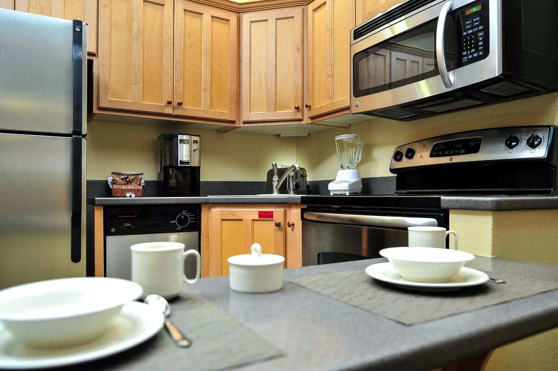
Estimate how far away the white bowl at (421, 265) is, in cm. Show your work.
Edges: (381, 256), (474, 256)
Actual size across the line of sight ≈ 14.1 cm
Size in pixels = 474 - 381 = 93 px
Focal length ≈ 400 px
Depth = focal length · actual size / size in pixels = 400 · 14.1 / 93 = 60.6 cm
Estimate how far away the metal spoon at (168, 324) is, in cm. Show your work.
Edges: (150, 294), (189, 346)
Actual size across the line of sight ≈ 7.6 cm
Size in pixels = √((189 - 150)² + (346 - 294)²) = 65 px
Depth = focal length · actual size / size in pixels = 400 · 7.6 / 65 = 46.8 cm
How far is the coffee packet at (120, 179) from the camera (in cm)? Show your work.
Edges: (112, 177), (128, 177)
Actual size across the line of sight ≈ 10.5 cm
Size in pixels = 128 - 112 = 16 px
Depth = focal length · actual size / size in pixels = 400 · 10.5 / 16 = 262.5 cm
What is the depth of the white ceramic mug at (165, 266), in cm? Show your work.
Edges: (131, 270), (200, 270)
Actual size across the line of sight ≈ 9.9 cm
Size in pixels = 200 - 131 = 69 px
Depth = focal length · actual size / size in pixels = 400 · 9.9 / 69 = 57.4 cm
